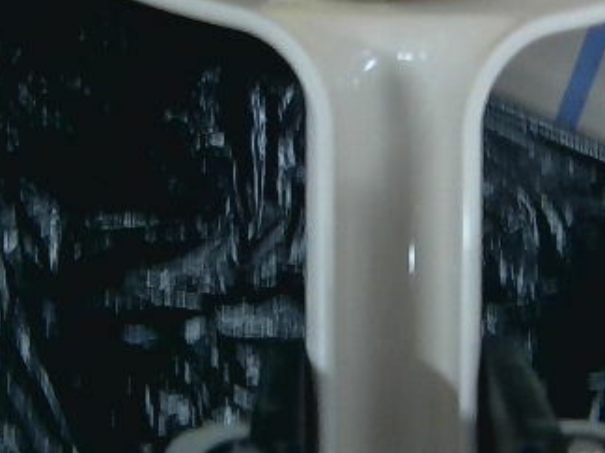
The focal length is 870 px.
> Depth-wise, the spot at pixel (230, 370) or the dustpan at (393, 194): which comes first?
The dustpan at (393, 194).
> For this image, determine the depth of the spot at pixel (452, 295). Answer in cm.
15.2 centimeters.
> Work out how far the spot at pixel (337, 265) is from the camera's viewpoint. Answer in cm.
15.5 centimeters.
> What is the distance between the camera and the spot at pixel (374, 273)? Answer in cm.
15.6 centimeters.
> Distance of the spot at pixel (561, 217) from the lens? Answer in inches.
13.2 inches.
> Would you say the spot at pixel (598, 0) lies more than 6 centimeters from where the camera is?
Yes.
